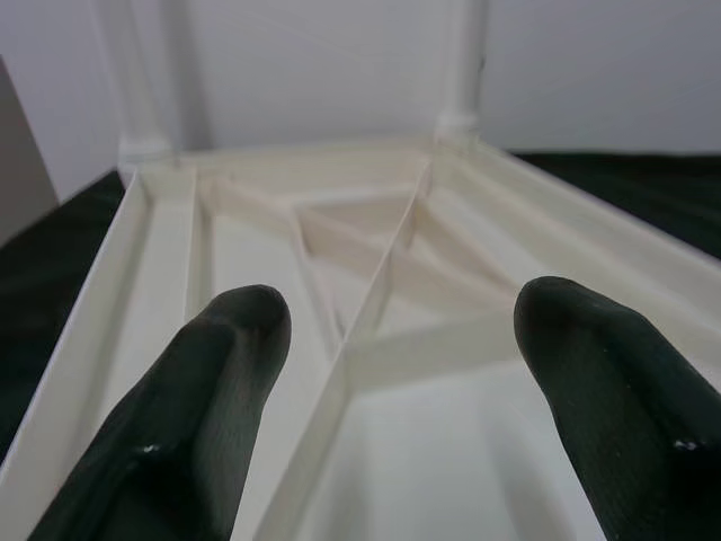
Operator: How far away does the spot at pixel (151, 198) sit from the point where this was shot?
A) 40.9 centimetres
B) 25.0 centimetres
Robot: A
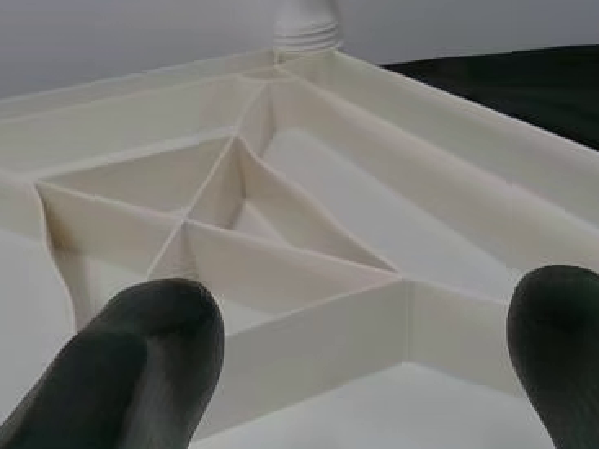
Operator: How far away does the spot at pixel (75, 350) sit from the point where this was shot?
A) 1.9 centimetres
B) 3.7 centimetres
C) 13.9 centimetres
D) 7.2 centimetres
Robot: D
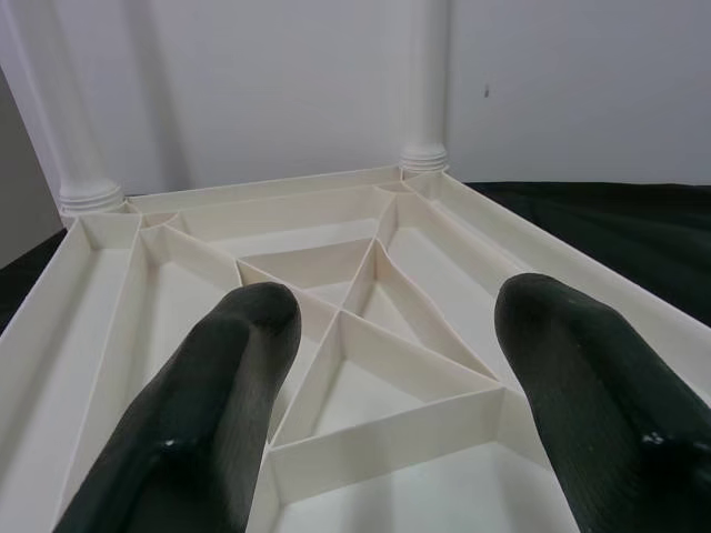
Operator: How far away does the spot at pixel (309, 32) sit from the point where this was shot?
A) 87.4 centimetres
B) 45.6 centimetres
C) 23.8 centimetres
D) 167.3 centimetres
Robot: B
